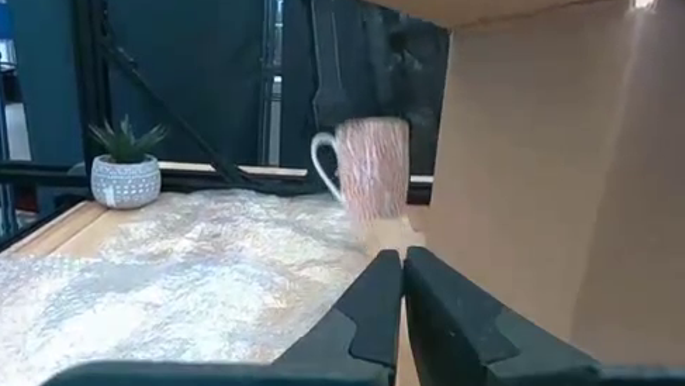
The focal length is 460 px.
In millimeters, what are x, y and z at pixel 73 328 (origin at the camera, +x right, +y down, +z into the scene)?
(-236, 119, 406)

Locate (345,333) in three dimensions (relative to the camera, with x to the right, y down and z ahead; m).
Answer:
(0.000, 0.020, 0.065)

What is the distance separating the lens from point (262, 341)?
1.328 feet

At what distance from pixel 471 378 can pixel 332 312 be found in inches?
0.89

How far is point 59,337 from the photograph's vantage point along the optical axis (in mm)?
394

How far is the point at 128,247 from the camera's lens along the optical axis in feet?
1.865

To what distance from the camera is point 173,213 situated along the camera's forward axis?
0.690 m

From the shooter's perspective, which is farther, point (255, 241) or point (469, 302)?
point (255, 241)

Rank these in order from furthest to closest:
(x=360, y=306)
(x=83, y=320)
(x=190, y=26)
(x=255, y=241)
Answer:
(x=190, y=26), (x=255, y=241), (x=83, y=320), (x=360, y=306)

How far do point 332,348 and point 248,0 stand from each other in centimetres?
115.4

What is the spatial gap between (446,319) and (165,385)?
48mm

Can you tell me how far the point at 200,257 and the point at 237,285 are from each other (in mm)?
85

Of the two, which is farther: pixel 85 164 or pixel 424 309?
pixel 85 164

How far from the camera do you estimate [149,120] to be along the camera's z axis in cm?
76.4

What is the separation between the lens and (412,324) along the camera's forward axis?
0.308ft

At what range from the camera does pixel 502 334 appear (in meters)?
0.064

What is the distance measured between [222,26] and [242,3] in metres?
0.071

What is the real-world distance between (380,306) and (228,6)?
1146mm

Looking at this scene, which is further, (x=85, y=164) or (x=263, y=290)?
(x=85, y=164)

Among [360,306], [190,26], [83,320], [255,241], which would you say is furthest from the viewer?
[190,26]

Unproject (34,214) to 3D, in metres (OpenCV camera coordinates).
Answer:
(-0.473, 0.033, 0.708)

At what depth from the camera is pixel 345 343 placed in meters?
0.062

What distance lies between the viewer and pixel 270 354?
15.28 inches
